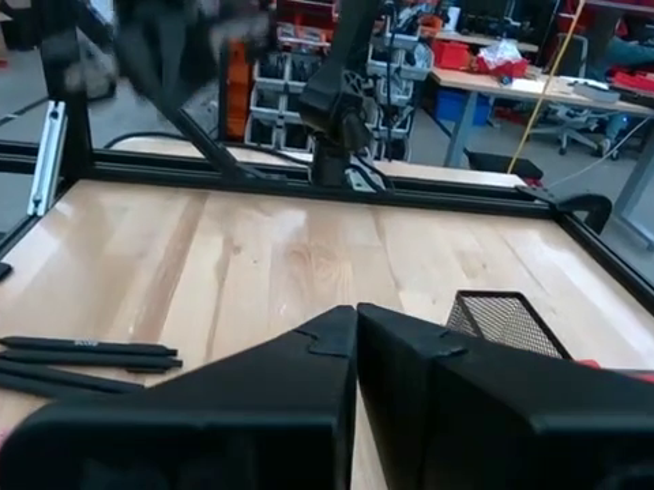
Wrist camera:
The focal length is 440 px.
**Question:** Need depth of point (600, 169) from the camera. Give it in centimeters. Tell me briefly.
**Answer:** The depth of point (600, 169) is 334.7 cm.

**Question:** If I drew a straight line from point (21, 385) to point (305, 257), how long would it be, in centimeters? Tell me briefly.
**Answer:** Straight-line distance, point (21, 385) to point (305, 257): 30.4 cm.

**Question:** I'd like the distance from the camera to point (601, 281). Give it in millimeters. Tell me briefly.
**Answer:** The range from the camera to point (601, 281) is 575 mm.

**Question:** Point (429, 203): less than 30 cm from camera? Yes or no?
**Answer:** no

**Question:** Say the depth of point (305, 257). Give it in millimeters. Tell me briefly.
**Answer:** In this image, the depth of point (305, 257) is roughly 525 mm.

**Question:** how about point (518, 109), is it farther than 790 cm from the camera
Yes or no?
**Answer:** no

